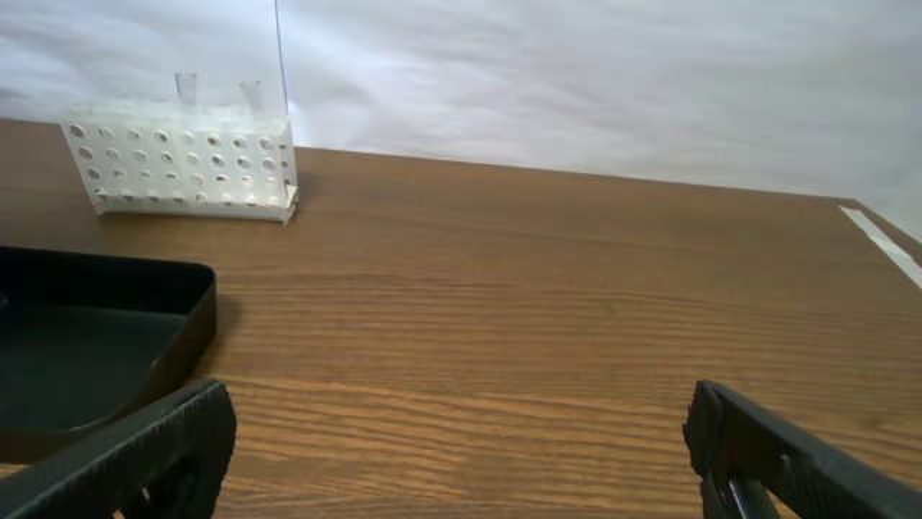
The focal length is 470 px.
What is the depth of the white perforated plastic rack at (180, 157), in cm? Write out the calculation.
Physical size ≈ 19.3 cm
Edge pixels: (68, 140), (293, 151)
Size in pixels = √((293 - 68)² + (151 - 140)²) = 225 px
Distance = focal length × physical size / size in pixels = 470 × 19.3 / 225 = 40.3 cm
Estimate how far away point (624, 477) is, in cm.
27.2
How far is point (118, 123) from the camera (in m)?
0.41
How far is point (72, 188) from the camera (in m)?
0.47
